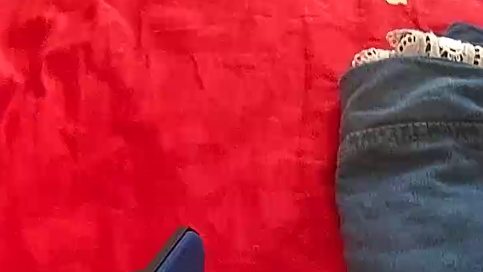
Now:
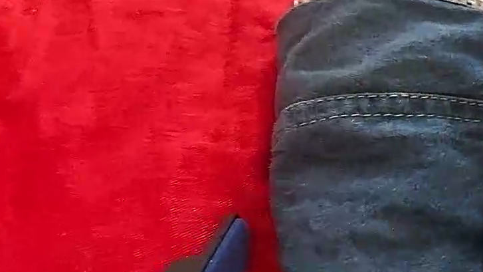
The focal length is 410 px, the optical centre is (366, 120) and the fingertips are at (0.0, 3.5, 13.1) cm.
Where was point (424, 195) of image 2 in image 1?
[440, 186]
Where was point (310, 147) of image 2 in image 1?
[363, 160]
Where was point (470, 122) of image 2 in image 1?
[469, 138]
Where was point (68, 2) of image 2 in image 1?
[173, 53]
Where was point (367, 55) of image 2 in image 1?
[400, 99]
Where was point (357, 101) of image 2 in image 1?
[394, 129]
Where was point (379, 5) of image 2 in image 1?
[408, 67]
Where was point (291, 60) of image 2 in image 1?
[350, 104]
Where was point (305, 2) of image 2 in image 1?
[360, 64]
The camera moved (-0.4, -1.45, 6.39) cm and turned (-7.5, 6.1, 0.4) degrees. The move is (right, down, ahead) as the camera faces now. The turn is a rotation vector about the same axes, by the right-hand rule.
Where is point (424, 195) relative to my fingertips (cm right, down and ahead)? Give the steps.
In image 1: (440, 186)
Lens distortion: small
Corrected for the turn = (440, 186) rotated by (7.5, -6.1, -0.4) degrees = (395, 131)
Shift in y = 131 - 195 = -64 px
Pixels from centre = 131 - 120 = 11 px
Depth = (focal length * move down - pixels from centre * move ahead) / shift = (410 * (-1.45) - 11 * 6.39) / (-64) = (-594.5 - 70.29) / (-64) = -664.79 / (-64) = 10.4 cm
Right of the camera = (x - centre x) * depth / focal length = (424 - 366) * 10.4 / 410 = 1.5 cm
Down from the camera = (y - centre y) * depth / focal length = (195 - 120) * 10.4 / 410 = 1.9 cm
From the fingertips = (right, down, depth) - fingertips = (1.5, 1.9, 10.4) - (0.0, 3.5, 13.1) = (1.5, -1.6, -2.7) cm
Between the fingers? no
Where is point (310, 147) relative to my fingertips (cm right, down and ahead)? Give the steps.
In image 1: (363, 160)
Lens distortion: small
Corrected for the turn = (363, 160) rotated by (7.5, -6.1, -0.4) degrees = (319, 106)
Shift in y = 106 - 147 = -41 px
Pixels from centre = 106 - 120 = -14 px
Depth = (focal length * move down - pixels from centre * move ahead) / shift = (410 * (-1.45) - (-14) * 6.39) / (-41) = (-594.5 - (-89.46)) / (-41) = -505.04 / (-41) = 12.3 cm
Right of the camera = (x - centre x) * depth / focal length = (310 - 366) * 12.3 / 410 = -1.7 cm
Down from the camera = (y - centre y) * depth / focal length = (147 - 120) * 12.3 / 410 = 0.8 cm
From the fingertips = (right, down, depth) - fingertips = (-1.7, 0.8, 12.3) - (0.0, 3.5, 13.1) = (-1.7, -2.7, -0.8) cm
Between the fingers? no
